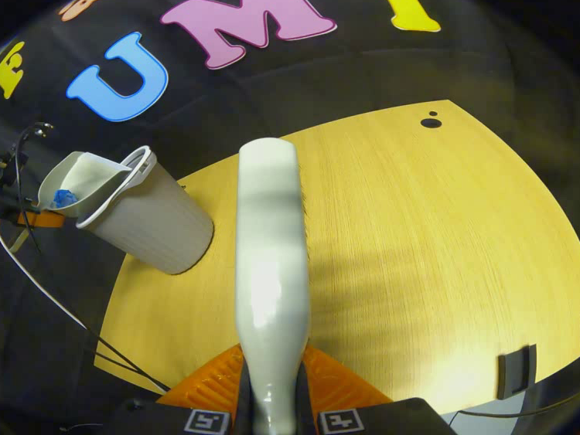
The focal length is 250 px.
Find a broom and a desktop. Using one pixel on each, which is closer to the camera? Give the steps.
Broom: at (270, 274), depth ≈ 10.4 cm
Desktop: at (425, 259), depth ≈ 29.1 cm
Depths: 10.4 < 29.1
Closer to the camera: broom
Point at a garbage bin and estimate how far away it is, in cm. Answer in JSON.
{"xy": [155, 220], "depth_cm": 42.3}
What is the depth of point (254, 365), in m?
0.097
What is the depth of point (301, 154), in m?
0.563
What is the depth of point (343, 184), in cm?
44.2
